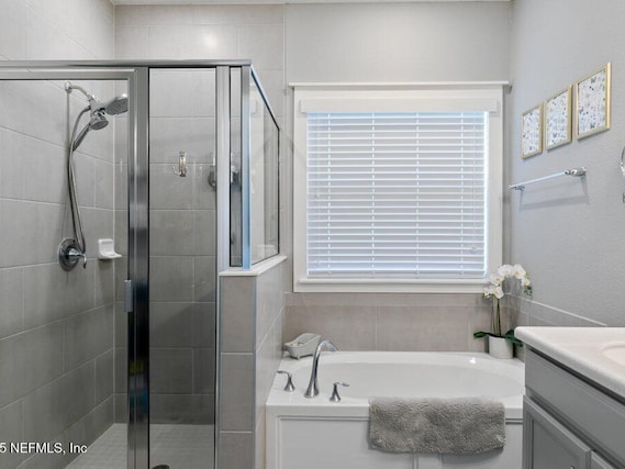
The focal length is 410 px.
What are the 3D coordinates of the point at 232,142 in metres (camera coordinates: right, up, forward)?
(-0.32, 0.36, 1.64)

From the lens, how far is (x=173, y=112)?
1.59 m

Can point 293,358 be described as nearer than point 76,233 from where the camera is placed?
No

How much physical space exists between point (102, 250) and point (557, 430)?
1583mm

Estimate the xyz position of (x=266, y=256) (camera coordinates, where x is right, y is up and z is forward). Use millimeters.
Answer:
(-232, -111, 2088)

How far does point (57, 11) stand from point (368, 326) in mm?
2357

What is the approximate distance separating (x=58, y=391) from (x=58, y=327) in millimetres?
246

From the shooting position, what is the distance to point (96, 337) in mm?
1599

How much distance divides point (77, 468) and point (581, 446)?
1703 mm

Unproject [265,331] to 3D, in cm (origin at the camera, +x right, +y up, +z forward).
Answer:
(-20, -42, 179)

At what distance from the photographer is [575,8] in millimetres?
1824

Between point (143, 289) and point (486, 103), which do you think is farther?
point (486, 103)

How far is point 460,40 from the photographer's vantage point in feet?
8.22

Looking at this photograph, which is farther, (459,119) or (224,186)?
(459,119)

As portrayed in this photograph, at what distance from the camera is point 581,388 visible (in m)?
0.94

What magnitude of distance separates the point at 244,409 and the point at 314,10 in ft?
7.45

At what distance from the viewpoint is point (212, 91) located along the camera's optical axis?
5.29ft

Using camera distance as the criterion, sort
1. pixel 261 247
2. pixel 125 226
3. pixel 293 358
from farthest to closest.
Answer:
pixel 293 358
pixel 261 247
pixel 125 226

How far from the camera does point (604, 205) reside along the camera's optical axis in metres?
1.60

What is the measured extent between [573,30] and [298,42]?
1469mm

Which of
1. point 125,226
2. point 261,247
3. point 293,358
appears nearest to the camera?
point 125,226

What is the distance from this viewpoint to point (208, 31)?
2561 mm

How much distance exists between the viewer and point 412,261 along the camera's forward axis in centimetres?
253
